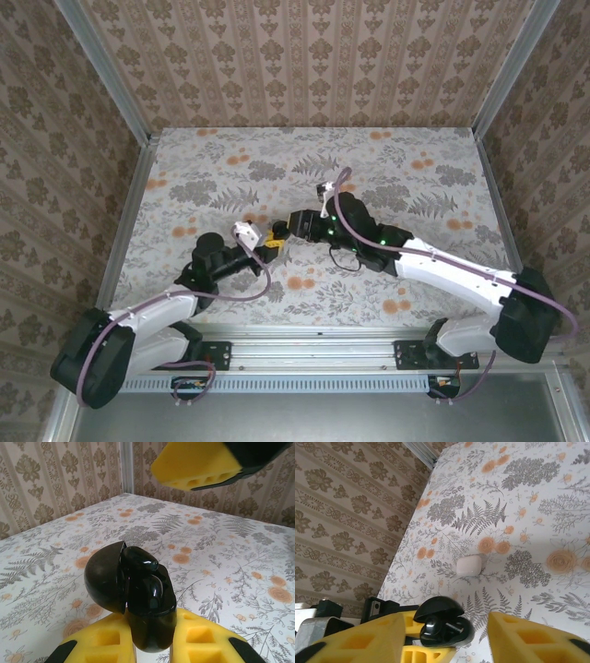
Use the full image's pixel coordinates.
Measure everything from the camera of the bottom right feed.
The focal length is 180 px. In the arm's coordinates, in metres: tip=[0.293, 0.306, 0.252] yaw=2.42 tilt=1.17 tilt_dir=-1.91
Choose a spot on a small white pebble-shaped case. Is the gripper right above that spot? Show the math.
Small white pebble-shaped case: at (469, 565)
Where the gripper would land: (560, 648)
Error right in the picture: about -0.116 m
Error up in the picture: about 0.162 m
Picture right, in the arm's axes = (cos(yaw), sin(yaw)) = (cos(2.42), sin(2.42)) = (-0.751, 0.661)
Picture up, in the arm's axes = (-sin(yaw), cos(yaw)) = (-0.661, -0.751)
Move = error right * picture right + error up * picture up = -0.116 * (-0.751, 0.661) + 0.162 * (-0.661, -0.751) = (-0.020, -0.198) m
New position = tip + move = (0.293, 0.306) + (-0.020, -0.198) = (0.273, 0.108) m
Distance to move = sqrt((-0.020)^2 + (-0.198)^2) = 0.199 m
Lined up (within 0.02 m)? 0.199 >= 0.02, so no
